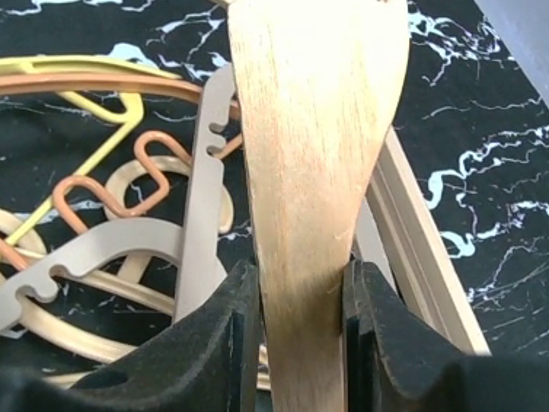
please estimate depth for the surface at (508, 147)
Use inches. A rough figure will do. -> 17
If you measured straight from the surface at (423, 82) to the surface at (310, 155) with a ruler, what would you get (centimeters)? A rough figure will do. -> 34
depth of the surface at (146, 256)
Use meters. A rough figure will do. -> 0.28
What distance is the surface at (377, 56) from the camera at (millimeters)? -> 132
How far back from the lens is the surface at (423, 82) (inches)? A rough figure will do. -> 17
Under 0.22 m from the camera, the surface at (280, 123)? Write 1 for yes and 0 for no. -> 1
